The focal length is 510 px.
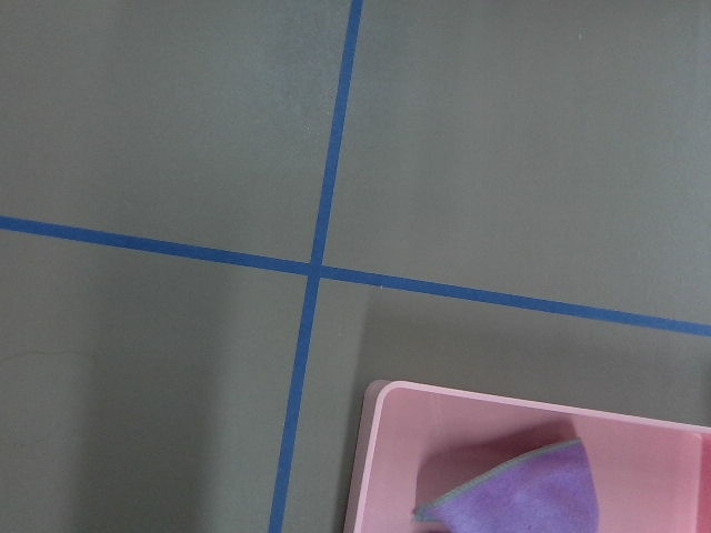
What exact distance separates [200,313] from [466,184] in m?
0.248

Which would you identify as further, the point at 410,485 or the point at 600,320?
the point at 600,320

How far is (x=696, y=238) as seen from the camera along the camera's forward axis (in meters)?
0.474

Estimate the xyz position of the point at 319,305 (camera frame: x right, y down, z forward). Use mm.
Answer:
(-31, 34, 420)

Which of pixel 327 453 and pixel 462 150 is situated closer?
pixel 327 453

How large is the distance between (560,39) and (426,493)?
42.0 cm

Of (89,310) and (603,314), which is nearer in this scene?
(89,310)

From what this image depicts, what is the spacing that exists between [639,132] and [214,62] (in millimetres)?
387

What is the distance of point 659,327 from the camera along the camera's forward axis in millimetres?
459

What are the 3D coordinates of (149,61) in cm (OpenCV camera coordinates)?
(-17.0, -16.7, 42.2)

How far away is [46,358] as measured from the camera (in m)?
0.389

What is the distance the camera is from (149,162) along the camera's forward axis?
0.413 m

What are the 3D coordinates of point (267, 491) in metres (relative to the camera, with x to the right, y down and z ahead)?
(-0.070, 0.176, 0.400)

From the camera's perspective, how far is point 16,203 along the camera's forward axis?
15.62 inches

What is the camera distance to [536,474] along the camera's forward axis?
0.383 meters

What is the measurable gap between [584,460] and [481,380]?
0.320ft

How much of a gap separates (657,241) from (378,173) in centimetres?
26.3

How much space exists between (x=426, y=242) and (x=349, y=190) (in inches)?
3.10

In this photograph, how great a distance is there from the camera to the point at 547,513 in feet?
1.200

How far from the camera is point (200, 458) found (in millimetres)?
396

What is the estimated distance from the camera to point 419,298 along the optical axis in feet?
1.417
